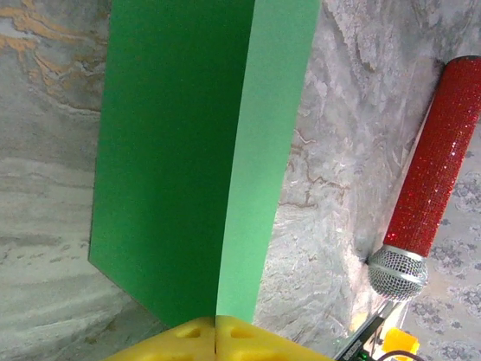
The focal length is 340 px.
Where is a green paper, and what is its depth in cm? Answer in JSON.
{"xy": [202, 87], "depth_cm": 7.4}
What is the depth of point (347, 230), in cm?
26.3
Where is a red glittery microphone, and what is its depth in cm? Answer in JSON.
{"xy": [397, 266], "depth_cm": 29.9}
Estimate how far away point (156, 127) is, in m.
0.082
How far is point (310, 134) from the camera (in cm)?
17.6
